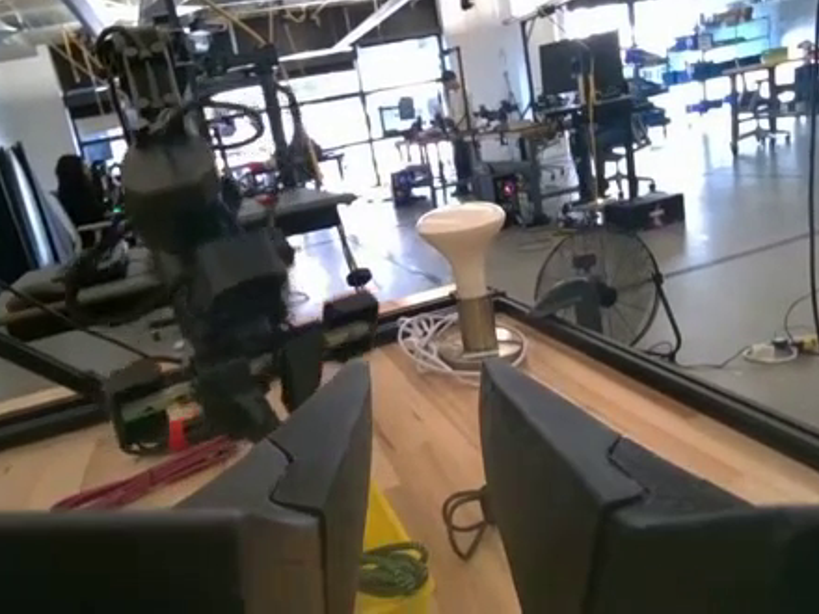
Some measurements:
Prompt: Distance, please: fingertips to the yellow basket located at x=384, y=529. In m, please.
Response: 0.287

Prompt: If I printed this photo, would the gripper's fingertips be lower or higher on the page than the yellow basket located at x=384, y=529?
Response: higher

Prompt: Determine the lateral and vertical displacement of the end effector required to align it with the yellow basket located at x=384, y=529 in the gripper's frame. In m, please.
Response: left 0.004, down 0.211

